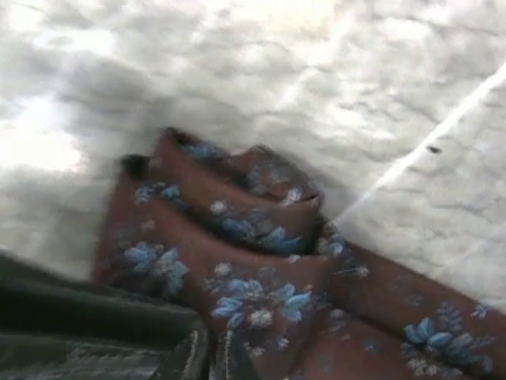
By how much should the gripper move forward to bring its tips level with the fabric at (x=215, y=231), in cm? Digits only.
2.6
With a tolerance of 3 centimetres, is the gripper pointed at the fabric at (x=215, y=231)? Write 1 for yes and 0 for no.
1
